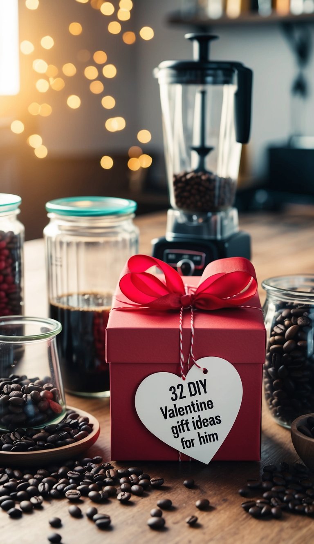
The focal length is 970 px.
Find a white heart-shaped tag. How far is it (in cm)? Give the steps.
Pixel: (192, 407)
Edge pixels: (142, 422), (242, 389)
Size in pixels = sqrt((242 - 142)^2 + (422 - 389)^2) = 105 px
True size ≈ 9.2 cm
Distance from the camera = focal length * true size / size in pixels = 970 * 9.2 / 105 = 85.0 cm
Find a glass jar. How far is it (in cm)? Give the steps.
Pixel: (86, 281)
Edge pixels: (79, 394), (91, 196)
Size in pixels = sqrt((91 - 79)^2 + (394 - 196)^2) = 198 px
True size ≈ 20.8 cm
Distance from the camera = focal length * true size / size in pixels = 970 * 20.8 / 198 = 101.9 cm
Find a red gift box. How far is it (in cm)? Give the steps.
Pixel: (161, 354)
Edge pixels: (111, 380), (264, 359)
Size in pixels = sqrt((264 - 111)^2 + (380 - 359)^2) = 154 px
True size ≈ 13.6 cm
Distance from the camera = focal length * true size / size in pixels = 970 * 13.6 / 154 = 85.7 cm
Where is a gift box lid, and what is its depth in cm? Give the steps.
Pixel: (164, 333)
Edge pixels: (106, 333), (265, 333)
Size in pixels = 265 - 106 = 159 px
True size ≈ 13.8 cm
Distance from the camera = focal length * true size / size in pixels = 970 * 13.8 / 159 = 84.2 cm
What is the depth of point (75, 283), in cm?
104.0
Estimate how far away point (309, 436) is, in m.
0.831
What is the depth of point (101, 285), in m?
1.051
